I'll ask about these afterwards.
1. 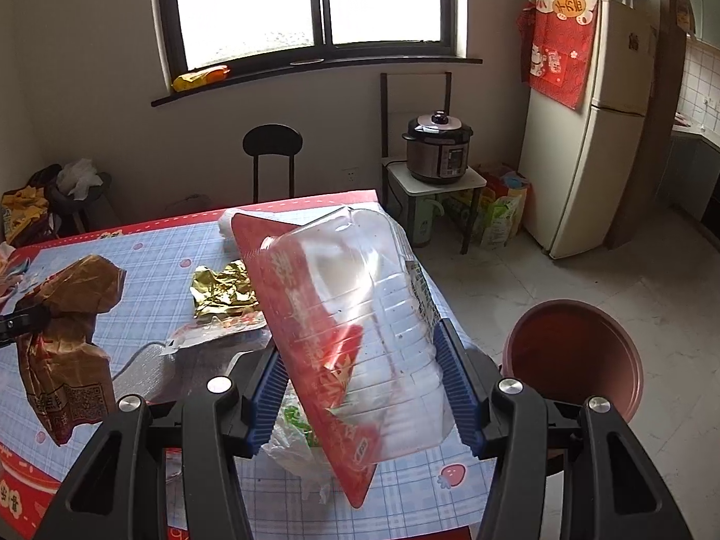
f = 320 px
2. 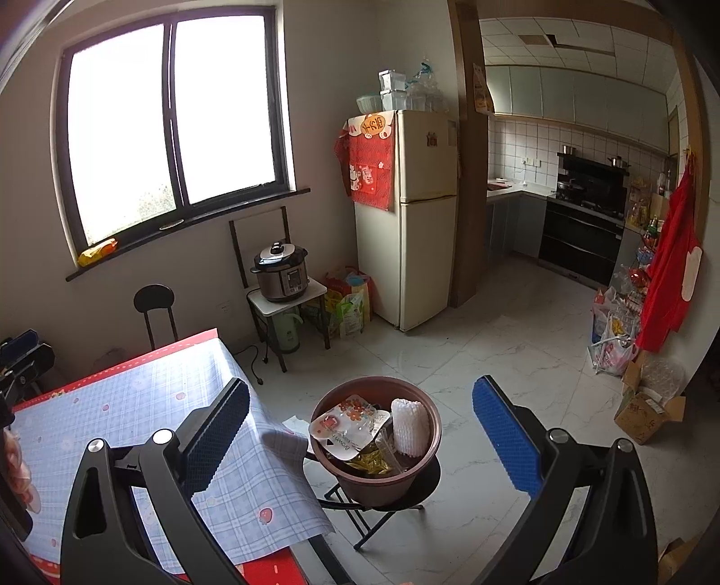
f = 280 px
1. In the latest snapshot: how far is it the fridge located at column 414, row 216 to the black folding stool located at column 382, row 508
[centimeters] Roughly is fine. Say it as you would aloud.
One hundred thirty-four centimetres.
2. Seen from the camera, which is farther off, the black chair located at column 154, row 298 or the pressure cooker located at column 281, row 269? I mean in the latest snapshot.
The pressure cooker.
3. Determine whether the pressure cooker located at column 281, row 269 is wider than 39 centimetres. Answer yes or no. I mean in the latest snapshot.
No.
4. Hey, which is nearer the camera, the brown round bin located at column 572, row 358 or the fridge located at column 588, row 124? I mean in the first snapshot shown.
The brown round bin.
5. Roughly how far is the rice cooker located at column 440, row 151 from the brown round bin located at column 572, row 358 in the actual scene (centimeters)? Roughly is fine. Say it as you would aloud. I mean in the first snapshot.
Ninety-three centimetres.
